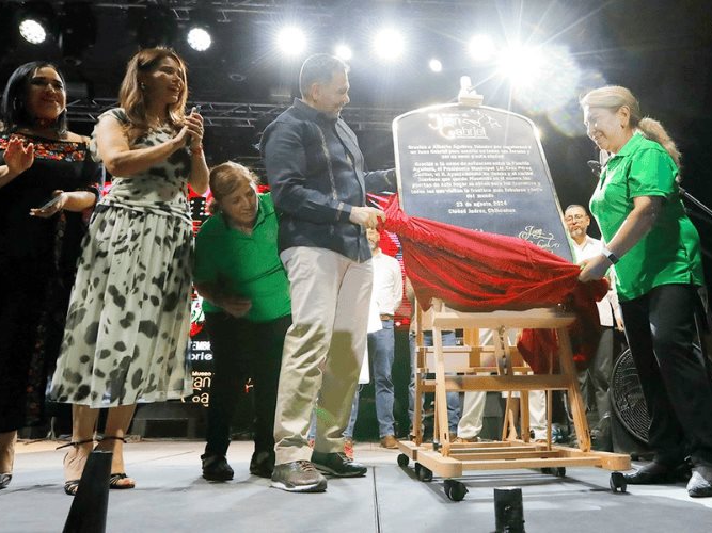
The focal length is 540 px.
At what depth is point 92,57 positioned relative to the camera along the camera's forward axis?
6600mm

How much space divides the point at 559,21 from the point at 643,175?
179 inches

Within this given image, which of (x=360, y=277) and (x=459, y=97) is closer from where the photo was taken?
(x=360, y=277)

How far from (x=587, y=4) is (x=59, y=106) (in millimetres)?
5534

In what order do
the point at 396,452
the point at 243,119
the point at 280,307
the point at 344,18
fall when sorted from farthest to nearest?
the point at 243,119
the point at 344,18
the point at 396,452
the point at 280,307

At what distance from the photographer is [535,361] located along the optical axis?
259 cm

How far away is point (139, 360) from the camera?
1911 millimetres

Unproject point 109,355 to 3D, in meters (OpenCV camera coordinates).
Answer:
(-0.87, 0.31, 1.87)

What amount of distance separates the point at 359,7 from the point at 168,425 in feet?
16.5

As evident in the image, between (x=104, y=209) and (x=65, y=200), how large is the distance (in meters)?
0.18

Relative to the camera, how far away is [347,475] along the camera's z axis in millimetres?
2399

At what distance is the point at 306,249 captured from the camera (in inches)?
86.6

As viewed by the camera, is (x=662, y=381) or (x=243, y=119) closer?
(x=662, y=381)

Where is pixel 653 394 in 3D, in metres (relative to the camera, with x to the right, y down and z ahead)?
(1.32, 0.57, 2.45)

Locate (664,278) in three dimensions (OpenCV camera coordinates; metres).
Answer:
(1.23, 0.05, 2.21)

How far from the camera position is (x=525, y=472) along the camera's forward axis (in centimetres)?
265

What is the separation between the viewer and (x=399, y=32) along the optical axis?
19.7 feet

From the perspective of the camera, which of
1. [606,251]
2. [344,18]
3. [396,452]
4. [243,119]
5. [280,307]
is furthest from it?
[243,119]

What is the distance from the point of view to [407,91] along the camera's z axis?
23.0 ft

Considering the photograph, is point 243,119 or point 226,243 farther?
point 243,119

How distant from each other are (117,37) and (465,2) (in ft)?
13.5

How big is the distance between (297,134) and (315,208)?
1.22 feet

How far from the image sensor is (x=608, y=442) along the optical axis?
3.66m
